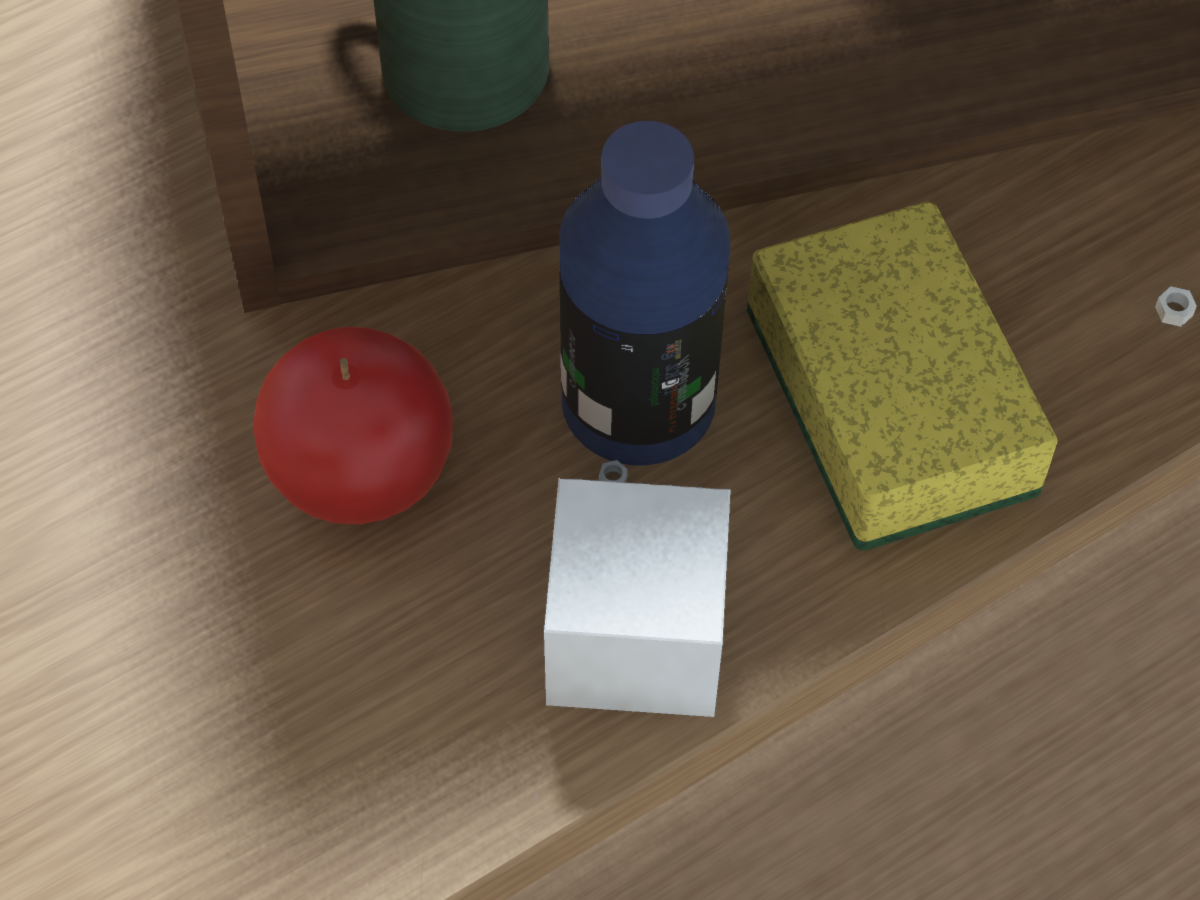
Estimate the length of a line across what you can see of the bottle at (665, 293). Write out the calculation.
True size ≈ 5.7 cm
Endpoints: (560, 293), (725, 293)
Size in pixels = 725 − 560 = 165 px
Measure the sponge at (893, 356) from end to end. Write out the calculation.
True size ≈ 12.0 cm
Endpoints: (835, 228), (967, 518)
Size in pixels = √((967 − 835)² + (518 − 228)²) = 319 px
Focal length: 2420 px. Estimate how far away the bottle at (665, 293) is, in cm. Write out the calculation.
Depth = focal length × true size / size in pixels = 2420 × 5.7 / 165 = 83.6 cm
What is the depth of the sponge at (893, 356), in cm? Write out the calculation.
Depth = focal length × true size / size in pixels = 2420 × 12.0 / 319 = 91.0 cm
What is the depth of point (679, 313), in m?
0.815
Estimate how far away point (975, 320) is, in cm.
88.6
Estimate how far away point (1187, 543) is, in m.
1.687
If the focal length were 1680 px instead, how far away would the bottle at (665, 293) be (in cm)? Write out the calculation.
Depth = focal length × true size / size in pixels = 1680 × 5.7 / 165 = 58.0 cm
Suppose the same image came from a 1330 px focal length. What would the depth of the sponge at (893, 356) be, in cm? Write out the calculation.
Depth = focal length × true size / size in pixels = 1330 × 12.0 / 319 = 50.0 cm
